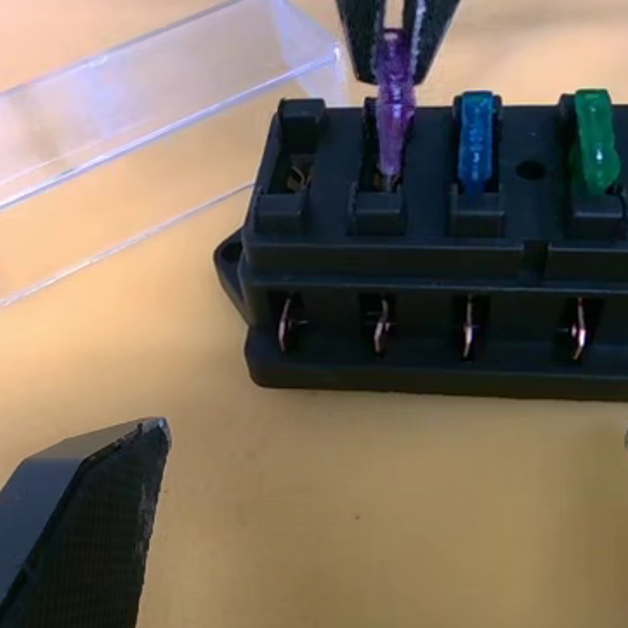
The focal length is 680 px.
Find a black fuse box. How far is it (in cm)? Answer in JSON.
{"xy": [531, 285], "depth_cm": 10.4}
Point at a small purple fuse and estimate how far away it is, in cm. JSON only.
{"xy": [392, 51], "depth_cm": 9.8}
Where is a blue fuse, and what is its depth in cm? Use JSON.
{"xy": [477, 103], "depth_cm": 10.7}
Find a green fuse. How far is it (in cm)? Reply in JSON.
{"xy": [597, 163], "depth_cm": 9.8}
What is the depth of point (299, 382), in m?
0.12
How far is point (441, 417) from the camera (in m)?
0.12
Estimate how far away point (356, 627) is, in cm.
10.0
